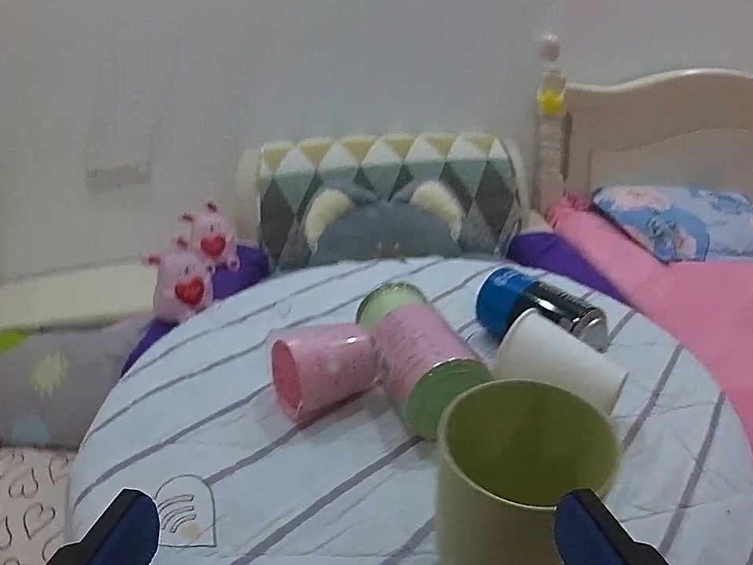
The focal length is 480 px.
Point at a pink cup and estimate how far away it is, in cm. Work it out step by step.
Position in the image: (322, 367)
Opposite edges: (272, 380), (378, 359)
Size in pixels = √((378 − 272)² + (380 − 359)²) = 108 px
Physical size ≈ 8.3 cm
Distance from the camera = focal length × physical size ÷ size in pixels = 480 × 8.3 ÷ 108 = 36.9 cm
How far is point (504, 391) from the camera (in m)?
0.213
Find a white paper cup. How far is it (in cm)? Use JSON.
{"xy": [561, 359], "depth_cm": 30.6}
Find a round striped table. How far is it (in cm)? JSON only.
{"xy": [286, 544], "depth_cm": 25.9}
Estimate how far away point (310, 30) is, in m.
1.079
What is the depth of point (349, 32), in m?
1.080
